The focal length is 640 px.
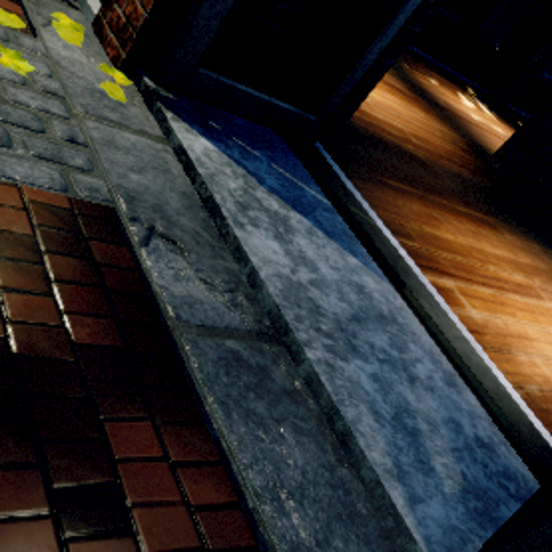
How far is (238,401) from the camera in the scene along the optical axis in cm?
201

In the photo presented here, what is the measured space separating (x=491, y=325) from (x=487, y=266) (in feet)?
3.13

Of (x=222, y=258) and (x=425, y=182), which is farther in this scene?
(x=425, y=182)

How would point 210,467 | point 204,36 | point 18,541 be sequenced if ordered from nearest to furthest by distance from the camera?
point 18,541 → point 210,467 → point 204,36

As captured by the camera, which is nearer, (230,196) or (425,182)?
(230,196)

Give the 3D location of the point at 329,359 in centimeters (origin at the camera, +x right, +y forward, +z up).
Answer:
(18, 243, -32)

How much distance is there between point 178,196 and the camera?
9.17ft

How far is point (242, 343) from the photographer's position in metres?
2.27

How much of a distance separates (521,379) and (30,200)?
2.64 meters

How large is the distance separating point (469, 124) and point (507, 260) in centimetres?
451

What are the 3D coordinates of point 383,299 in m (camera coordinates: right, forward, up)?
(0.47, 3.16, -0.13)

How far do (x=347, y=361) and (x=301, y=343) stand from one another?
223 mm

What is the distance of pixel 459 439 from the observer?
261cm

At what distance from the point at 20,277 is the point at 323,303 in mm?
1329

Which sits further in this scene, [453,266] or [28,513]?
[453,266]

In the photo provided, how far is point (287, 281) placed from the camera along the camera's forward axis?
2685 millimetres

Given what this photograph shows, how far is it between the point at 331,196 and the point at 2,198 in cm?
207

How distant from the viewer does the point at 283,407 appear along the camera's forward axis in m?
2.15

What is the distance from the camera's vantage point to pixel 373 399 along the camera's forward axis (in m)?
2.42

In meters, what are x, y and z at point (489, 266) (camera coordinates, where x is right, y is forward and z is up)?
(1.38, 4.80, 0.03)

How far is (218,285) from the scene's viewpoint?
245 cm

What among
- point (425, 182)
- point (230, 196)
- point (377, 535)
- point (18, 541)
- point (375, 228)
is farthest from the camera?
point (425, 182)

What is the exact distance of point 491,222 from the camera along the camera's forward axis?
583cm
